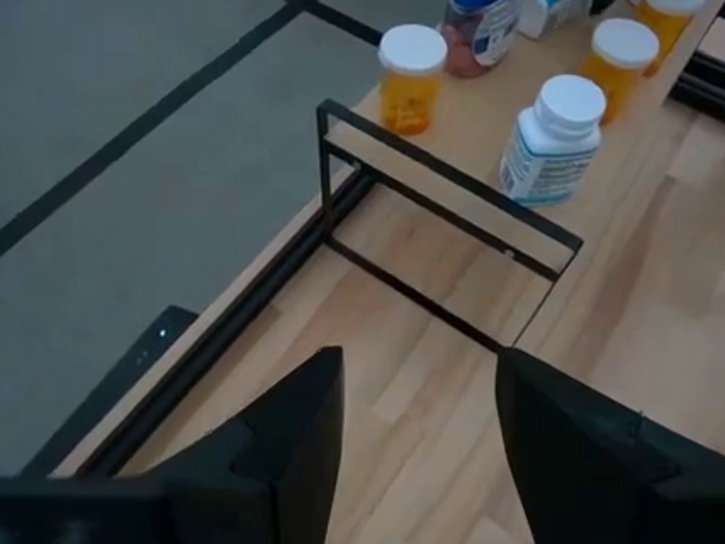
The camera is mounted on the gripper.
Tell me which of the point at (x=588, y=436) and the point at (x=707, y=429) sits nearer to the lens.
the point at (x=588, y=436)
Estimate how far from the lens the point at (x=498, y=2) is.
~38.9 cm
camera distance: the point at (x=277, y=458) less than the point at (x=211, y=419)?
yes
